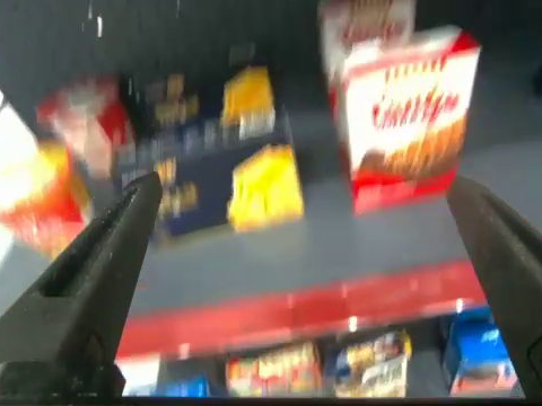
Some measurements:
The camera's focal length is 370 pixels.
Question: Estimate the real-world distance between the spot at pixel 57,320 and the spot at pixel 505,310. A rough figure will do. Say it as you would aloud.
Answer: ten centimetres

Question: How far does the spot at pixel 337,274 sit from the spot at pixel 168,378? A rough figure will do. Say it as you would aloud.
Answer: forty-seven centimetres

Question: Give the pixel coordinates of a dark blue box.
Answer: 220,186

